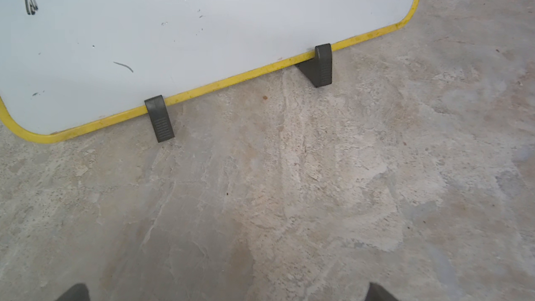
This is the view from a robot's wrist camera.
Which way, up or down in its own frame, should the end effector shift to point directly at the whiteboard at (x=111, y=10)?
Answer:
Up
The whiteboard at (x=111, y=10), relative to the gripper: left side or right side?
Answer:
Left
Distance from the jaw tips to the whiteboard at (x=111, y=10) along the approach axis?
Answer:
~0.126 metres
